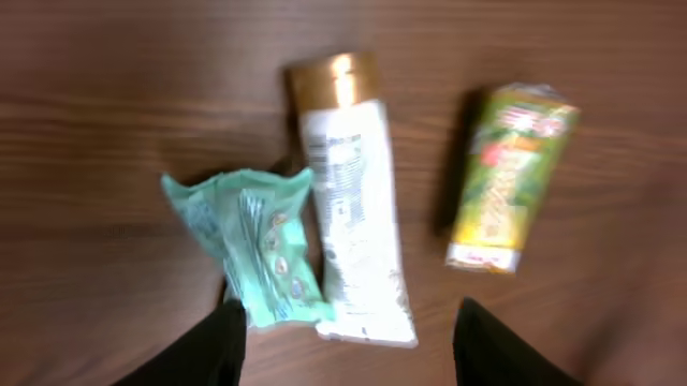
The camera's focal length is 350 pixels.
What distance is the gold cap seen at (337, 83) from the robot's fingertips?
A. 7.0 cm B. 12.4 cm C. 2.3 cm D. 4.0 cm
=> B.
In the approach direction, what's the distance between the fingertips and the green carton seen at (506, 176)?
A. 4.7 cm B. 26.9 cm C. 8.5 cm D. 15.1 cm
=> D.
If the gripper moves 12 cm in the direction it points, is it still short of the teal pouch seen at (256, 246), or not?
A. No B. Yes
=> A.
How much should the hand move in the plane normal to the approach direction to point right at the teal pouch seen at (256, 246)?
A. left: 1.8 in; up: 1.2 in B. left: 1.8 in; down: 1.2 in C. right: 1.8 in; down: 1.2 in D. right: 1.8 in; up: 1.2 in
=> B.
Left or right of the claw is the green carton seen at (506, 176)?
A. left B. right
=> B.
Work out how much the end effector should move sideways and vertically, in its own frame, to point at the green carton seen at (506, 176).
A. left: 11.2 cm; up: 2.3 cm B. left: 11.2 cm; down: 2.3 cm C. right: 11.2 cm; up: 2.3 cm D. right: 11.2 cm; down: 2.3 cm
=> D.
